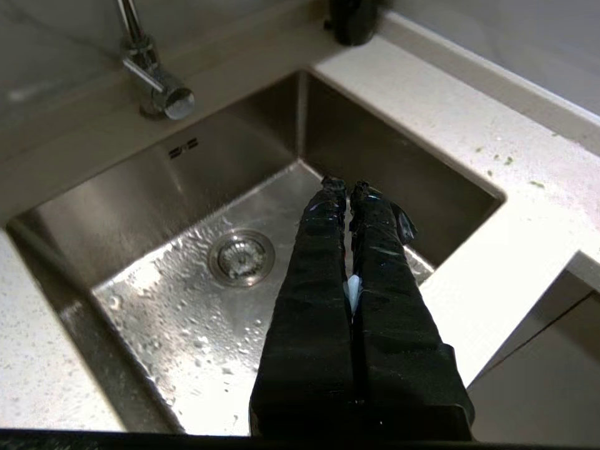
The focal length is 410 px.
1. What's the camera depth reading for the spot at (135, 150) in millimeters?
591mm
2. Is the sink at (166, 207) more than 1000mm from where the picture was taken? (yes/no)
no
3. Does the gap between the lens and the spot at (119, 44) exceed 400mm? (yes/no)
yes
